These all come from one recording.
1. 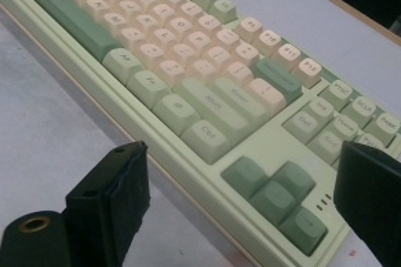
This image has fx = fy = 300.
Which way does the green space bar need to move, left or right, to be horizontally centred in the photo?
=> right
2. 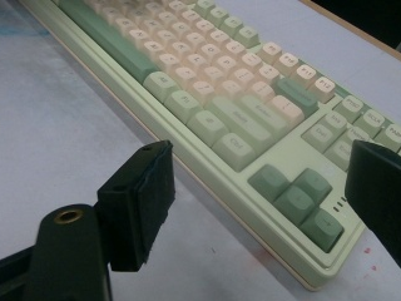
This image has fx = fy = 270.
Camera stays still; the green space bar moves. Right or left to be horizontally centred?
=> right
